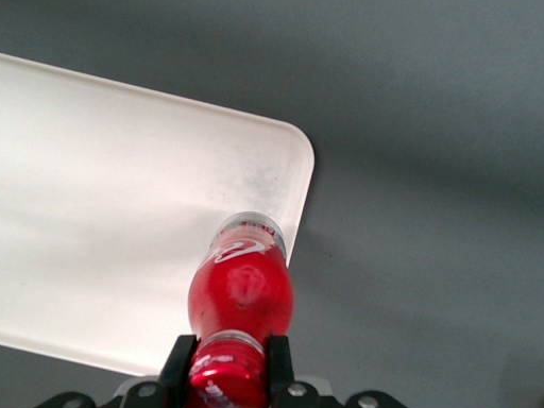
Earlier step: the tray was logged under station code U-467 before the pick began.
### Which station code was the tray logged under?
Station code U-467

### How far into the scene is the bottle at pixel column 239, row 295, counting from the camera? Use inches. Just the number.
6.7

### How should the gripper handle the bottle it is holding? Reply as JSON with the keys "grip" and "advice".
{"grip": "firm but gentle", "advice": "Hold it steady without squeezing hard, and move it slowly so it doesn't slip or tip."}

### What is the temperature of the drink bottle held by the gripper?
I can't tell the bottle's temperature from a photo.

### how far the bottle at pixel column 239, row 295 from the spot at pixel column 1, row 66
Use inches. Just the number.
13.5

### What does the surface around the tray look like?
A plain, dark grey surface

